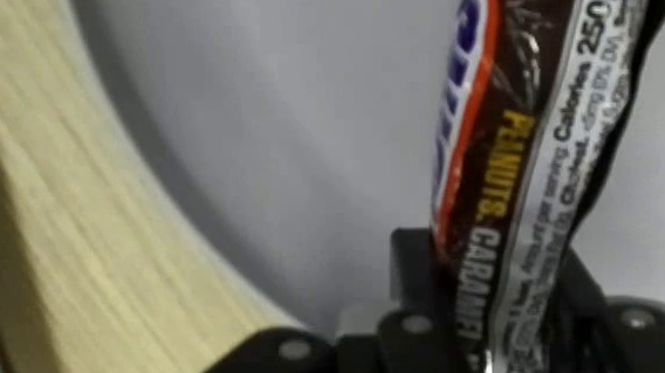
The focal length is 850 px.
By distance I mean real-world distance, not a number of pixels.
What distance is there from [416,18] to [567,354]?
88 millimetres

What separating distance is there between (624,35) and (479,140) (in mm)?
25

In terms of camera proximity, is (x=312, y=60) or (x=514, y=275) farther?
(x=312, y=60)

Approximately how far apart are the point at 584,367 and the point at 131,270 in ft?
0.429

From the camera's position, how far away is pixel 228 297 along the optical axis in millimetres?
227

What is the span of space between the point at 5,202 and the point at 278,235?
0.074 m

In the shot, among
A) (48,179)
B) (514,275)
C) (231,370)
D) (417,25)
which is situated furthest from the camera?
(48,179)

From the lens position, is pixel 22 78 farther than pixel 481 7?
Yes

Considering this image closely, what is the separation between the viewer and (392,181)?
20.8 centimetres

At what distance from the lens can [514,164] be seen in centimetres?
13.0

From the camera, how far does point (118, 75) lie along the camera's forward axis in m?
0.195

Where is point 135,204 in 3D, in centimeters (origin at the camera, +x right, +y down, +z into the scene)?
(-5.1, 0.5, 22.0)

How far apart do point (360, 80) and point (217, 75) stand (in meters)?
0.033

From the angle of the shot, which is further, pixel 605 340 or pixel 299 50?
pixel 299 50

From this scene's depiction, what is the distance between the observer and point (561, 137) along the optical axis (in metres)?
0.127

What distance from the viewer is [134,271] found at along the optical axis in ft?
0.744

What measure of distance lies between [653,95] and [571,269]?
66 mm

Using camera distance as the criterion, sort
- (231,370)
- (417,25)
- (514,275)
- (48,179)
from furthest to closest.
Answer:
1. (48,179)
2. (417,25)
3. (514,275)
4. (231,370)

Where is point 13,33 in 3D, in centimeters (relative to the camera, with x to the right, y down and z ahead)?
(-7.8, -3.7, 20.7)

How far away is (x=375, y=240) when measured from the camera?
212 mm

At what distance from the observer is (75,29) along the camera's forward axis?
0.187 m

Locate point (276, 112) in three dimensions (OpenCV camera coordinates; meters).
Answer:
(-0.013, -0.018, 0.204)

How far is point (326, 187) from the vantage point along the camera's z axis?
0.684ft
